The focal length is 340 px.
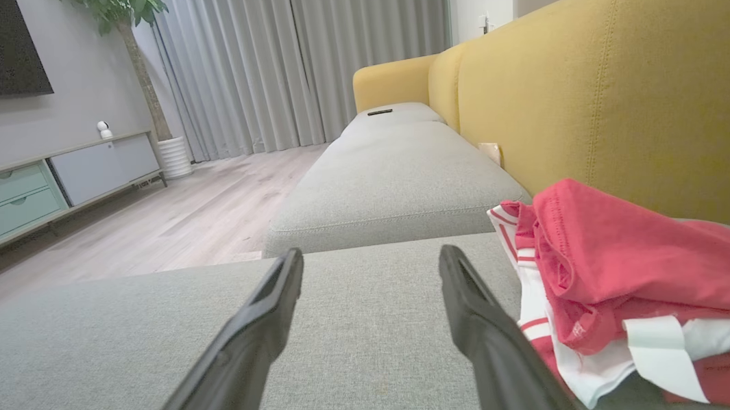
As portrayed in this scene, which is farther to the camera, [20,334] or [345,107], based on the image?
[345,107]

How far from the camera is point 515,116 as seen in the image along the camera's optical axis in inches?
31.17

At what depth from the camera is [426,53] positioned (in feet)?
11.637

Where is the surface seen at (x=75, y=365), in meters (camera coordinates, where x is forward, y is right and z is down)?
(0.297, -0.272, 0.150)

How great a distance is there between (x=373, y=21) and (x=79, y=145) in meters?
2.746

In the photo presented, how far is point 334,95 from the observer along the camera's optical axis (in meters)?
3.749

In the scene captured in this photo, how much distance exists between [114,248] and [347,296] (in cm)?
191.9

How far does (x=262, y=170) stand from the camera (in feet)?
9.793

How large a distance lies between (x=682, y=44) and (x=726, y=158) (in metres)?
0.192

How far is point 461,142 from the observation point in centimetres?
106.7

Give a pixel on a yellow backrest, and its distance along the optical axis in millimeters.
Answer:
[613, 80], 485 millimeters

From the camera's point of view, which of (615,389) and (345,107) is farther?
(345,107)

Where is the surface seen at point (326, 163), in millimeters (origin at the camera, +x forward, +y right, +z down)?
(1046, -117, -125)

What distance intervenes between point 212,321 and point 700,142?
2.292ft

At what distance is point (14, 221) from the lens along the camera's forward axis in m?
1.742

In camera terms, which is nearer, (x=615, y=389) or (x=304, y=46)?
(x=615, y=389)

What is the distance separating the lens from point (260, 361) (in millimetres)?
73

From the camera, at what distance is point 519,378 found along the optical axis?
0.205 feet
